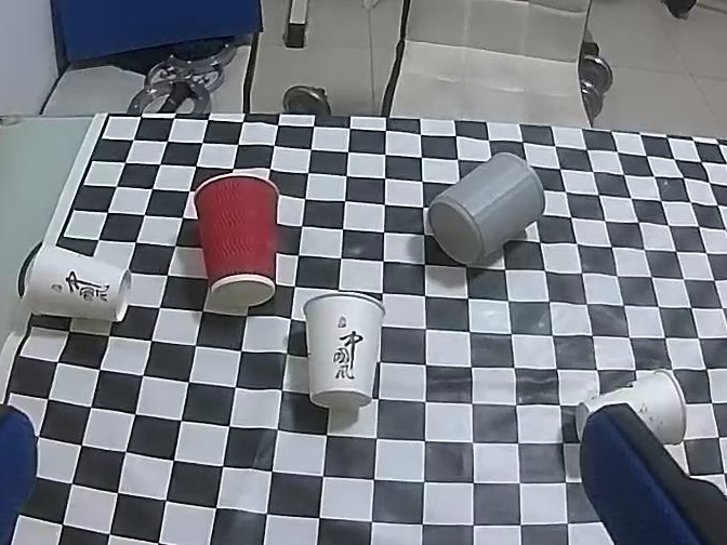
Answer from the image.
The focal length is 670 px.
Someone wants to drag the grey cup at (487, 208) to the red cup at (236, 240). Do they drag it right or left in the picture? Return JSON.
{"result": "left"}
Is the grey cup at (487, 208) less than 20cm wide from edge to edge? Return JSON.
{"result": true}
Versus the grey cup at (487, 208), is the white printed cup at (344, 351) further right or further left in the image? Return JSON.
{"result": "left"}
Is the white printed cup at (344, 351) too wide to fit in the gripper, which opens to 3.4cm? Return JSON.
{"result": true}
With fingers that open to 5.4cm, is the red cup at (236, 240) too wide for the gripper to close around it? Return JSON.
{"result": true}
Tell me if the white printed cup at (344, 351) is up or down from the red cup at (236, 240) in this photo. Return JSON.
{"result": "down"}
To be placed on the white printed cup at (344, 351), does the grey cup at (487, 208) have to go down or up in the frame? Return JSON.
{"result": "down"}
